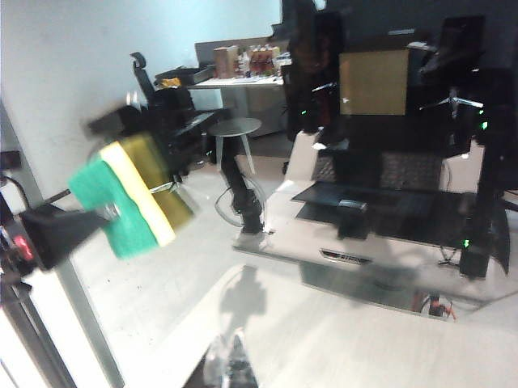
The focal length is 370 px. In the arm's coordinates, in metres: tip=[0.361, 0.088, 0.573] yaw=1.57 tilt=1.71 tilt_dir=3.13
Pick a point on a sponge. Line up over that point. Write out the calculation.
Sponge: at (128, 200)
Going straight down, the gripper lands: below the picture
Offset right in the picture ≈ -0.138 m
Offset up in the picture ≈ 0.258 m
Picture right, in the arm's axes = (cos(yaw), sin(yaw)) = (cos(1.57), sin(1.57)) = (0.001, 1.000)
Picture up, in the arm's axes = (-sin(yaw), cos(yaw)) = (-1.000, 0.001)
Move = offset right · picture right + offset up · picture up = -0.138 · (0.001, 1.000) + 0.258 · (-1.000, 0.001) = (-0.258, -0.138) m
New position = tip + move = (0.361, 0.088) + (-0.258, -0.138) = (0.103, -0.050) m
Distance to move = √((-0.258)² + (-0.138)²) = 0.293 m
Lined up to begin with (within 0.02 m)? 0.293 ≥ 0.02, so no
